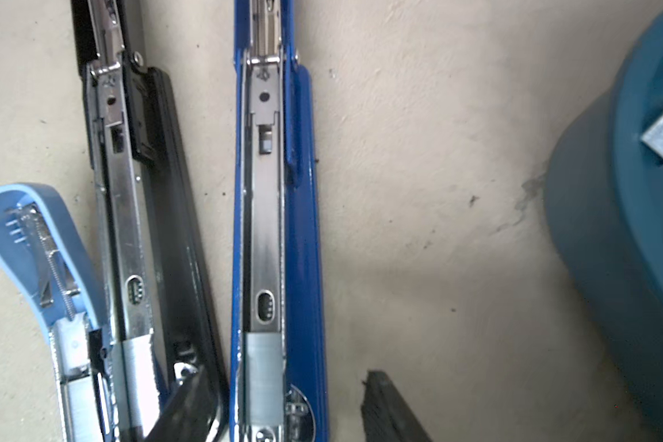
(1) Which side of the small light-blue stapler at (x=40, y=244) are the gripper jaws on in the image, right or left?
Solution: Right.
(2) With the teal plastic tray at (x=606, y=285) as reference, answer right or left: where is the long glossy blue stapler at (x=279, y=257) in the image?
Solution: Left.
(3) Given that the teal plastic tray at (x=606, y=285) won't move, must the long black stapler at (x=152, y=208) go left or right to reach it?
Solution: Right.
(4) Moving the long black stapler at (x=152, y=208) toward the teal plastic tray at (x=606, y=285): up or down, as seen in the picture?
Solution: Down.
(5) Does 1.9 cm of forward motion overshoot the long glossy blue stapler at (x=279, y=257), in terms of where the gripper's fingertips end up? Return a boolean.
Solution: False
